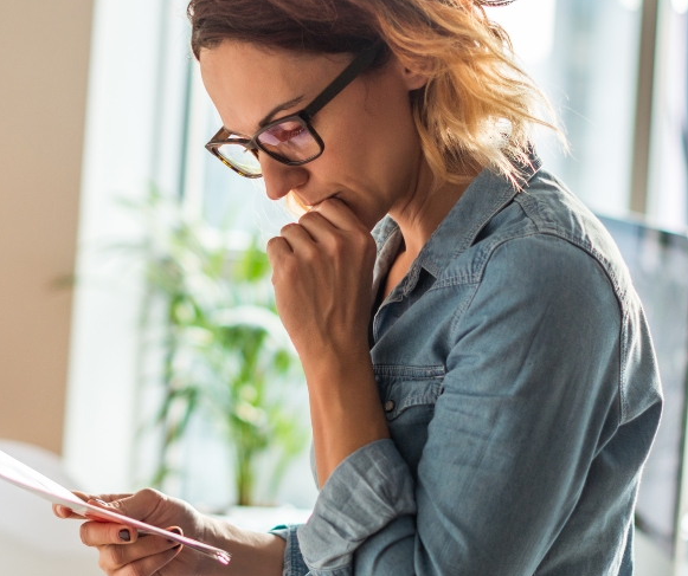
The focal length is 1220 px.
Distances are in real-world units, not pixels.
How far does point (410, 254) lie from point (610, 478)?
0.28 meters

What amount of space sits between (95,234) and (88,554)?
0.95 m

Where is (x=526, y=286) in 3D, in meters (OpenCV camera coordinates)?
(0.12, 0.00, 0.82)

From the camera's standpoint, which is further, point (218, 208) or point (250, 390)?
point (218, 208)

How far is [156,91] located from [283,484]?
1.07 meters

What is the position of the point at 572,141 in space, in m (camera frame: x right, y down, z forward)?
(0.58, -0.37, 3.11)

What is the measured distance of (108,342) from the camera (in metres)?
2.88

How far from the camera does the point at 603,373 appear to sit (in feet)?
2.67

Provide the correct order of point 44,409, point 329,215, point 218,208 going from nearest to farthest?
point 329,215 → point 44,409 → point 218,208

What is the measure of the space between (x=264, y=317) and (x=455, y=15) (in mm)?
1799

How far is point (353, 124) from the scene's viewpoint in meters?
0.97

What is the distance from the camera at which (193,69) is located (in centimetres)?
325

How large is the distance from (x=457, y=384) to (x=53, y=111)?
6.57 feet

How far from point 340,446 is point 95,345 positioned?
2.01 meters

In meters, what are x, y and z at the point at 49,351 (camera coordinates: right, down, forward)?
(-0.65, 0.14, 2.67)

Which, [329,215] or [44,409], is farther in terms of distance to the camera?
[44,409]

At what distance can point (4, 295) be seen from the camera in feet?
8.77

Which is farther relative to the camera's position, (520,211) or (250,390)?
(250,390)

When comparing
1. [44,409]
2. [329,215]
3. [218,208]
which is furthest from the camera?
[218,208]

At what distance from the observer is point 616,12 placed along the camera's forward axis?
3.11 m

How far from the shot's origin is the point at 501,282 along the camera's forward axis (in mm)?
837

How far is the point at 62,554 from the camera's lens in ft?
6.69

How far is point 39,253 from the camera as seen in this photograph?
2670 mm
